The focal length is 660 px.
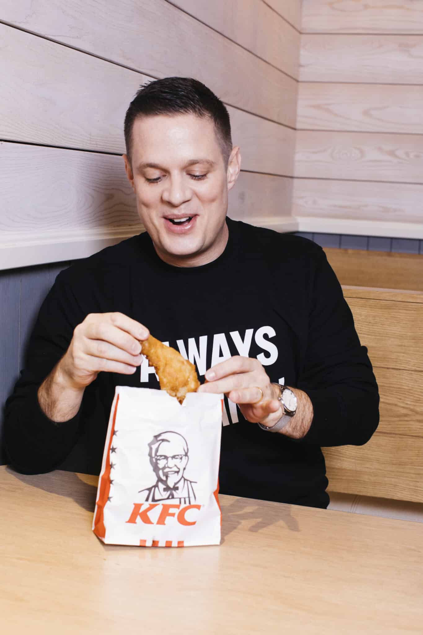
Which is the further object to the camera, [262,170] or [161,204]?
[262,170]

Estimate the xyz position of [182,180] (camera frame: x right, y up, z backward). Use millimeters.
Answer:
(-51, 241, -1171)

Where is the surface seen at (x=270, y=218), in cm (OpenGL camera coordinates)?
(23, 39, -264)

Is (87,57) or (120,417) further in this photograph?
(87,57)

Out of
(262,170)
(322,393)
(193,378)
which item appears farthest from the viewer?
(262,170)

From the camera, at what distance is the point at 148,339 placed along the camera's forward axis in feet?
2.89

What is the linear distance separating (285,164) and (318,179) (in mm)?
214

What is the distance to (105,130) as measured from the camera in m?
1.45

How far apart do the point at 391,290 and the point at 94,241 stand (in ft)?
2.45

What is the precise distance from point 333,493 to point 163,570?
1.20m

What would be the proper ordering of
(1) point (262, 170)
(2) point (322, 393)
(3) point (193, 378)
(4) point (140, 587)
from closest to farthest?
(4) point (140, 587), (3) point (193, 378), (2) point (322, 393), (1) point (262, 170)

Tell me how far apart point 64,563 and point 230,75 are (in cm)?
171

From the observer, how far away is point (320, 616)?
683 mm

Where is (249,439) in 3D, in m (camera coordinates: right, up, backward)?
(0.07, -0.23, -1.25)

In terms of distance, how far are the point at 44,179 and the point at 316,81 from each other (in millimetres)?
1971

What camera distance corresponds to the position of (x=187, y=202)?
1194 millimetres

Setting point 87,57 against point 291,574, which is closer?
point 291,574

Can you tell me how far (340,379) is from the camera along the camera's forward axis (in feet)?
4.05

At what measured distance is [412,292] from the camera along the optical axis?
1.63 m

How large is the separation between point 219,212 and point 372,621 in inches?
30.7

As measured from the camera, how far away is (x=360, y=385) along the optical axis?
1217mm

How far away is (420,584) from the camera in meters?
0.76

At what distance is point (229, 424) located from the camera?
1233 mm
